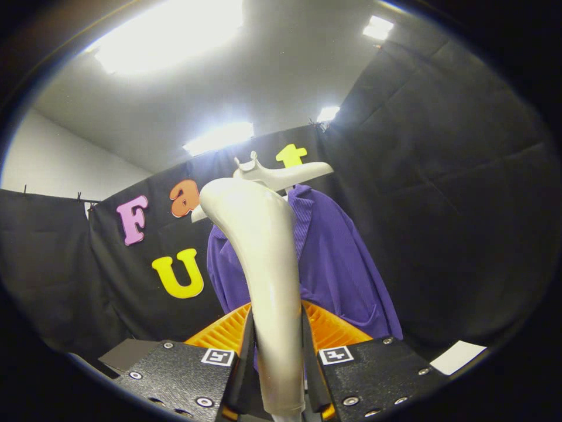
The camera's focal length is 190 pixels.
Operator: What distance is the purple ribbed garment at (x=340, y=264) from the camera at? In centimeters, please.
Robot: 38.5 cm
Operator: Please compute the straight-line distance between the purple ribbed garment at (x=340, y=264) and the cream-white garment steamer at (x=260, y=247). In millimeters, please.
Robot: 319 mm
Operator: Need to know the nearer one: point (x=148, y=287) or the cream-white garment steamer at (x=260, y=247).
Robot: The cream-white garment steamer at (x=260, y=247)
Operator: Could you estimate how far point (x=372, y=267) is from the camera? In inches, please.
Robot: 15.1 in
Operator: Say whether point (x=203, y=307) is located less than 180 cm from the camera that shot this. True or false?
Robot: True
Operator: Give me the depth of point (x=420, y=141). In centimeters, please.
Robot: 52.3 cm
